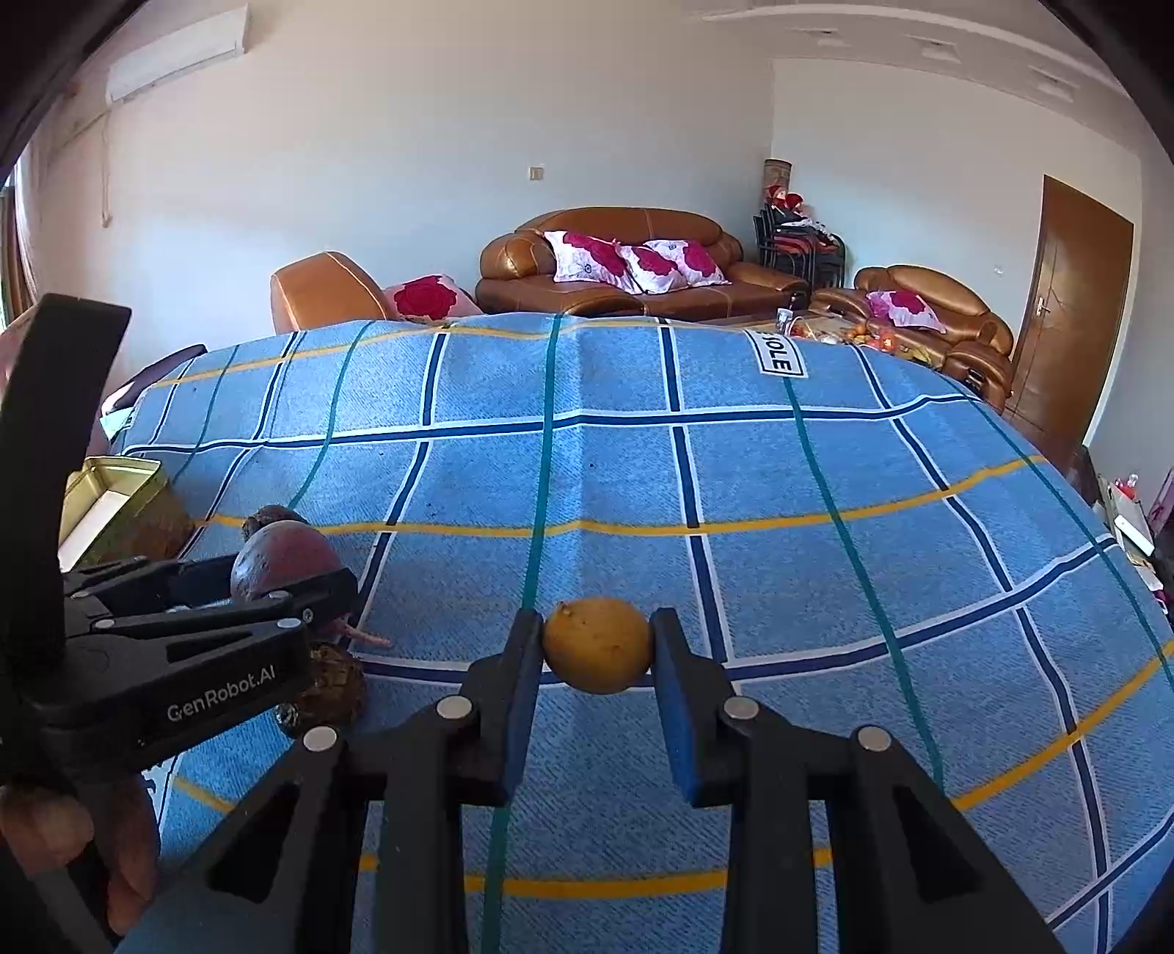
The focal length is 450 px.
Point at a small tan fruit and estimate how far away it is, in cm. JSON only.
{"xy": [596, 641], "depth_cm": 10.4}
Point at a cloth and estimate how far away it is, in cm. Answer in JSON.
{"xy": [731, 492], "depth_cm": 23.0}
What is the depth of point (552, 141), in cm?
210.4
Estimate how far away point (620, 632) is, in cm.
10.5
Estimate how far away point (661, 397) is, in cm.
26.9
